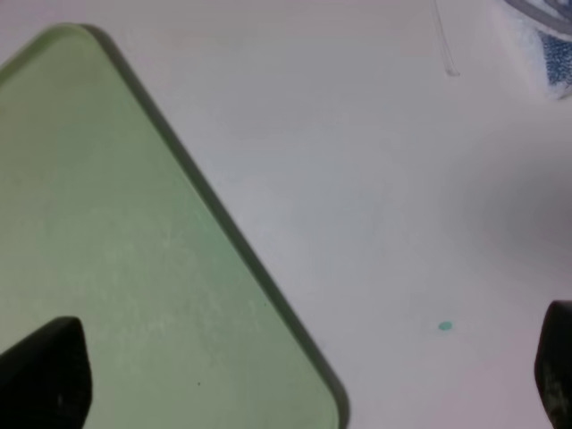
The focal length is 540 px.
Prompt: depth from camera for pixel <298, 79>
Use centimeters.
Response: Approximately 39.1cm.

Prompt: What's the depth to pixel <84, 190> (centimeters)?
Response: Approximately 43.0cm.

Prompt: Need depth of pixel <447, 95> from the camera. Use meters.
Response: Approximately 0.368m.

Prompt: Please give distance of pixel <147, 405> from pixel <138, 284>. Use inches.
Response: Approximately 3.6in.

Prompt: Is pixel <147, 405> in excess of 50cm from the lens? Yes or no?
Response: No.

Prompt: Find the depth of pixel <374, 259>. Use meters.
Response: Approximately 0.381m.

